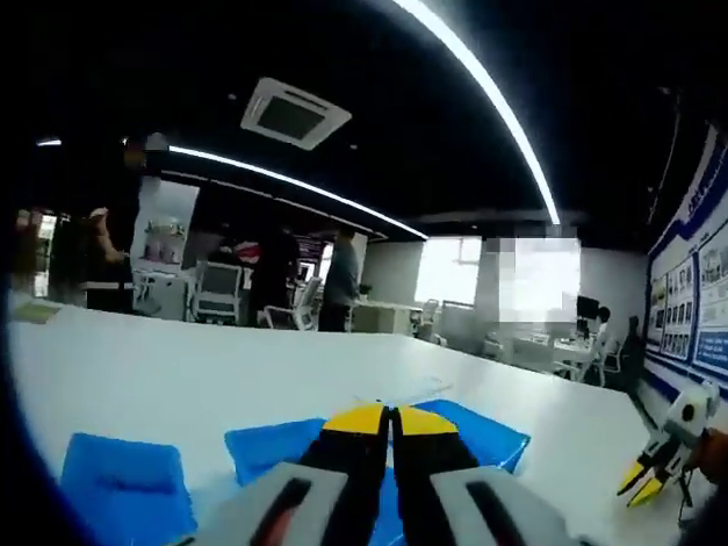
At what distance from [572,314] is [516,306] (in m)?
1.17

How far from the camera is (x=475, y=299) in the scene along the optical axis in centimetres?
444.7

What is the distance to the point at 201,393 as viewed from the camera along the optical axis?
29.7 cm

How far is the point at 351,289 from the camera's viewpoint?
8.547 feet

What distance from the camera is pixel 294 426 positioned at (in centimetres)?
21.6

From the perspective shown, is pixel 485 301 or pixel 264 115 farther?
pixel 485 301

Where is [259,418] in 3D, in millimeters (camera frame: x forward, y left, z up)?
(283, 155, -203)

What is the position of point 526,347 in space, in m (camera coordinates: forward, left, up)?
(1.673, -1.375, -0.611)

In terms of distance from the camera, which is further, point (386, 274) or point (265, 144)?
point (386, 274)

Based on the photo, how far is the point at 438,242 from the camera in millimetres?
5111

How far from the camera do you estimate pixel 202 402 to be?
0.894 feet

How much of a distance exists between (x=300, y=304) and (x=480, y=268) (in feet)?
12.36

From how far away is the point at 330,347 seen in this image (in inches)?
30.63

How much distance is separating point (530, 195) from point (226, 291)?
4.03m

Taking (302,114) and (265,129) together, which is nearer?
(302,114)

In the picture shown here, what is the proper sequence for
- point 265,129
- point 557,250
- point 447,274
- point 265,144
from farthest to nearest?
point 447,274, point 557,250, point 265,144, point 265,129

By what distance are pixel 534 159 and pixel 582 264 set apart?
2749 millimetres

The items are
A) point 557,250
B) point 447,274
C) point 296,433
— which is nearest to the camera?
point 296,433

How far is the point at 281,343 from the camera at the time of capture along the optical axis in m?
0.71

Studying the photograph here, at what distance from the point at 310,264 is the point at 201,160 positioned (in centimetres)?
262.9

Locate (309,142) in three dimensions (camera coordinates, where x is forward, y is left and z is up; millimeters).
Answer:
(2395, 620, 1453)

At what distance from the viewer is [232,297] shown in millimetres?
2191

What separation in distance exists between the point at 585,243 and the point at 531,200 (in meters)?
1.70
